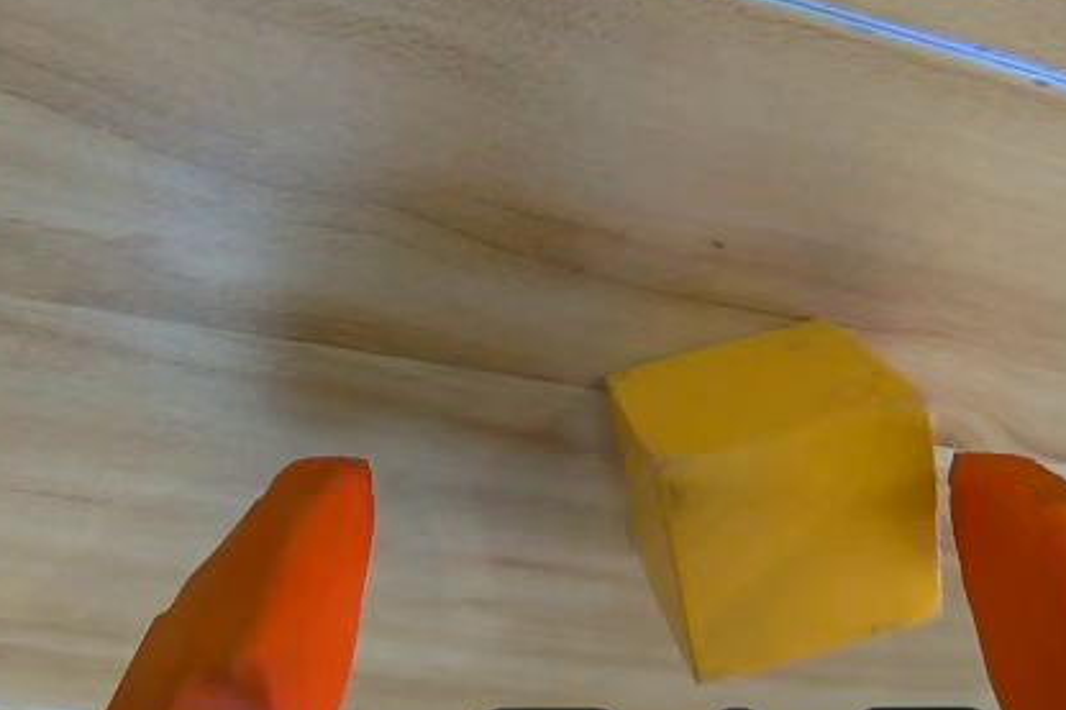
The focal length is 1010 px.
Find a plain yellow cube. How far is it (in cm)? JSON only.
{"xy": [775, 452], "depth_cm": 13.7}
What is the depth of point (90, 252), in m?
0.14
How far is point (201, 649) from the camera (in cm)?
9.6
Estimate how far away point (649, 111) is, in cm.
15.4
